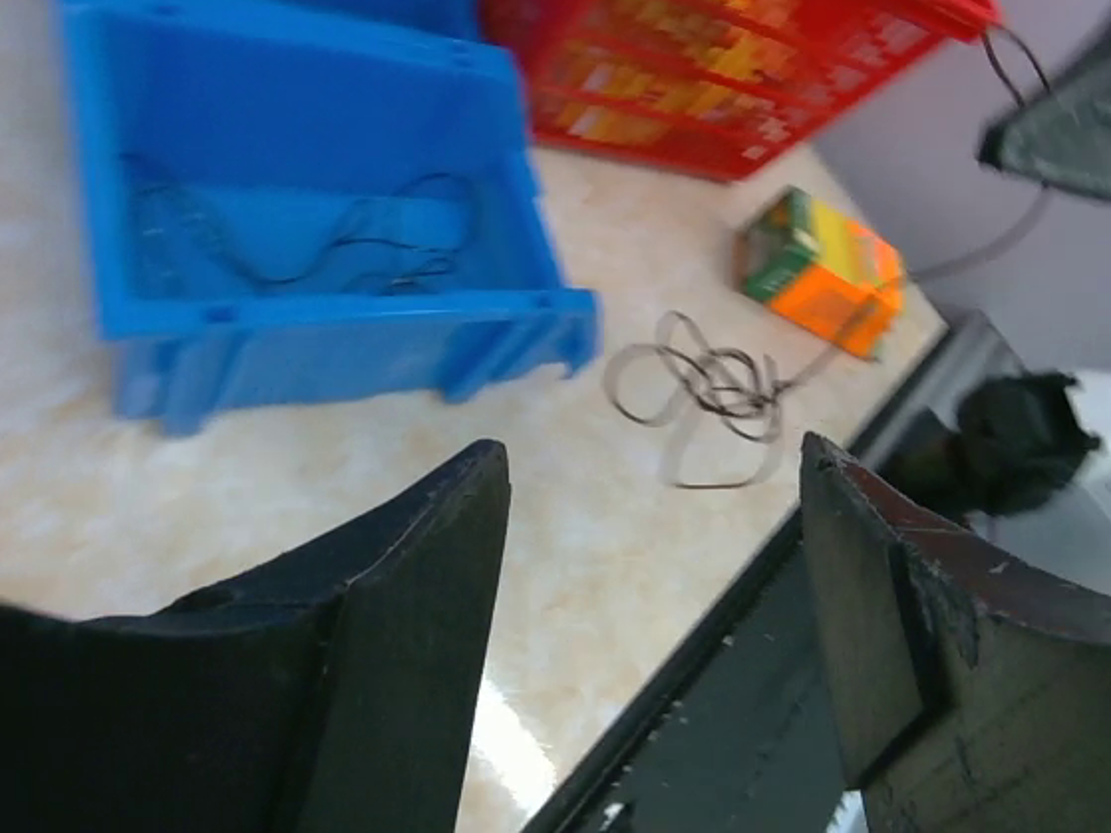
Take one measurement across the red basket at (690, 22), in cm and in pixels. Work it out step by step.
Physical size ≈ 33.1 cm
Edges: (487, 28), (984, 28)
Apparent size = 984 − 487 = 497 px
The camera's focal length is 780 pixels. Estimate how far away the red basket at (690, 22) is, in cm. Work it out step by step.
Distance = focal length × physical size ÷ apparent size = 780 × 33.1 ÷ 497 = 51.9 cm
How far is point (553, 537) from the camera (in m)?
0.432
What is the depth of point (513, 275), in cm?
46.5
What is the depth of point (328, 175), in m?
0.431
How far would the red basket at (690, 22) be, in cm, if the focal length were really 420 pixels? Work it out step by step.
Distance = focal length × physical size ÷ apparent size = 420 × 33.1 ÷ 497 = 28.0 cm
